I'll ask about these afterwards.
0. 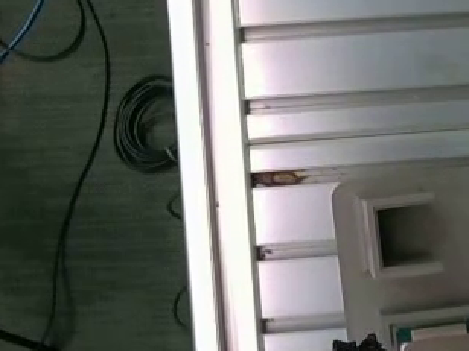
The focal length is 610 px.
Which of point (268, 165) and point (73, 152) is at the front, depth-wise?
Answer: point (268, 165)
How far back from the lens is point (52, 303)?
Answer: approximately 1.22 m
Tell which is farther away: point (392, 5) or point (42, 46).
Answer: point (42, 46)
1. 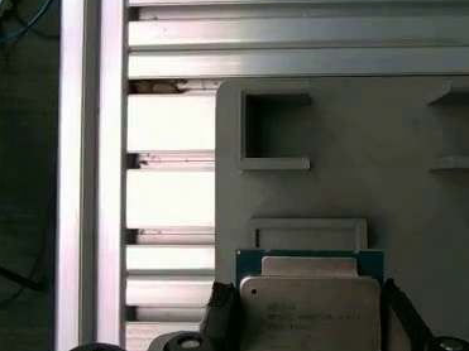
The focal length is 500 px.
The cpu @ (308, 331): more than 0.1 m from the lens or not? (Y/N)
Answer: Y
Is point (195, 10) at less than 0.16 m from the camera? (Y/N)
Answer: N
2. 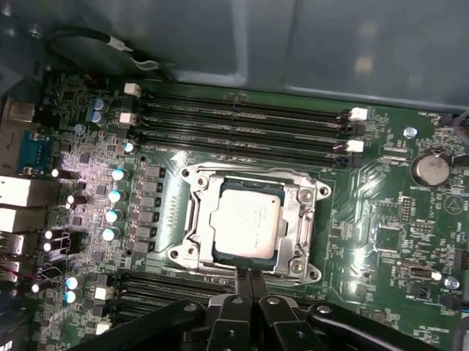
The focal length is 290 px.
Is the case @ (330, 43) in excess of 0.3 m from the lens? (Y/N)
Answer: N
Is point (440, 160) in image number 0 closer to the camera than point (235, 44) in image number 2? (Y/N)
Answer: N
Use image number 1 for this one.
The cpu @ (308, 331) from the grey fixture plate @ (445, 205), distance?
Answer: approximately 0.13 m
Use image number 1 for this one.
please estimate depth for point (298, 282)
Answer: approximately 0.15 m
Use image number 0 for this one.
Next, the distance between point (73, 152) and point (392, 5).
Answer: approximately 0.98 m
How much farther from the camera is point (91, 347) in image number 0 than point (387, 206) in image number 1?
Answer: 0.96 m
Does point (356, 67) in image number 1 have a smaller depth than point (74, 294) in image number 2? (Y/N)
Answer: N
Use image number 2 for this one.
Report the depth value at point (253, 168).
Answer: approximately 0.20 m
